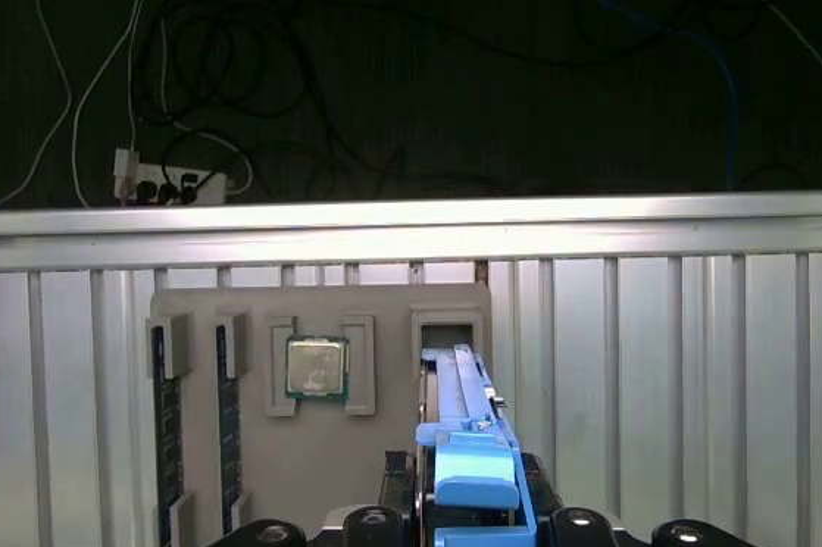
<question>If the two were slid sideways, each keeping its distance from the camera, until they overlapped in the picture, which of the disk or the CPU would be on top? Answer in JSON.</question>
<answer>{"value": "the disk"}</answer>
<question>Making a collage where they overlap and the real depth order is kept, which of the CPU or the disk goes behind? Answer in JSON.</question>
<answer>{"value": "the CPU"}</answer>
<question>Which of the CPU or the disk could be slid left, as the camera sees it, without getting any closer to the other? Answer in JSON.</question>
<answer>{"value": "the CPU"}</answer>
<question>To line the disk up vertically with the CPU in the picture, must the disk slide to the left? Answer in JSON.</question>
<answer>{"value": "yes"}</answer>
